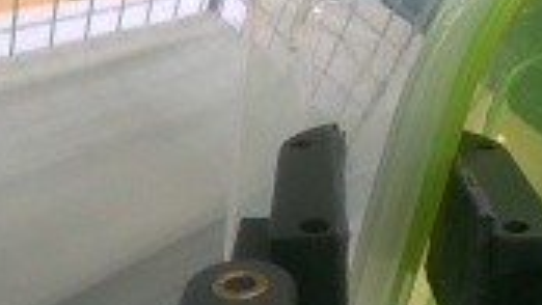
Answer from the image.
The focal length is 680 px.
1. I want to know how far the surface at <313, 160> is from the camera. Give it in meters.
0.104 m.
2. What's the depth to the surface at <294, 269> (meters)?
0.082 m.
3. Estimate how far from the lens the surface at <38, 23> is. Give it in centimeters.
45.5 cm.
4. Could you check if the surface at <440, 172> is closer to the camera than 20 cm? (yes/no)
Yes.
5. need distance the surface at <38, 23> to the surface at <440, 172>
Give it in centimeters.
40.5 cm.
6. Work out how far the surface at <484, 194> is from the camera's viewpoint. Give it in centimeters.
8.8 cm.
